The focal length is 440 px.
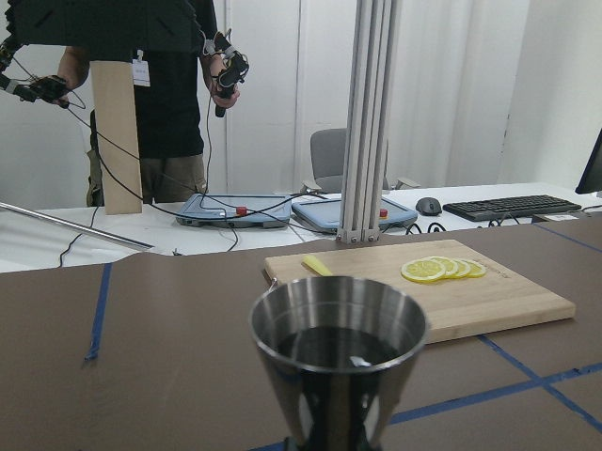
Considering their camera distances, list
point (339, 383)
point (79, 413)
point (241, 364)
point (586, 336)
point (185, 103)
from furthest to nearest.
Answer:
point (185, 103), point (586, 336), point (241, 364), point (79, 413), point (339, 383)

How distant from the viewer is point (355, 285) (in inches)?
8.92

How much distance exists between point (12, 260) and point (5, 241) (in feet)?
0.435

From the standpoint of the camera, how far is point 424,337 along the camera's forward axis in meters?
0.184

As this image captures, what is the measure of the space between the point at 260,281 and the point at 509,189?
1.324 meters

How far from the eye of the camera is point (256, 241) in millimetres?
1032

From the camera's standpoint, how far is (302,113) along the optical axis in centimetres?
261.4

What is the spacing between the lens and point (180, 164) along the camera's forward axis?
1.570 metres

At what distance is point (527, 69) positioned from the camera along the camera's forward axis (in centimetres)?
220.2

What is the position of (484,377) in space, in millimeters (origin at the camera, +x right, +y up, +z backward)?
(175, -143, -417)

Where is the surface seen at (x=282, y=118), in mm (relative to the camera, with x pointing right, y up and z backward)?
(-112, 648, -2593)

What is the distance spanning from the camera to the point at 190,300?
545 millimetres

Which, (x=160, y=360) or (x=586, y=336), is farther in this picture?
(x=586, y=336)

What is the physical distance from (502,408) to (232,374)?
0.793 ft

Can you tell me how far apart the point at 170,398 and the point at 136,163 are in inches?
36.31

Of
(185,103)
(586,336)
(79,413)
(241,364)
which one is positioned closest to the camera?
(79,413)

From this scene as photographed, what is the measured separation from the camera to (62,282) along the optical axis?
0.580 metres

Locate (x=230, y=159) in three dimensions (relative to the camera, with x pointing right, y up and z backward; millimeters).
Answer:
(-415, 405, -2574)

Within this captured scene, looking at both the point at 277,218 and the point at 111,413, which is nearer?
the point at 111,413

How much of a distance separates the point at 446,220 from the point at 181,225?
28.74 inches

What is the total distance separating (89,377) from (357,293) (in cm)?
30.3

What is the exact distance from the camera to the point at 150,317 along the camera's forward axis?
504 millimetres
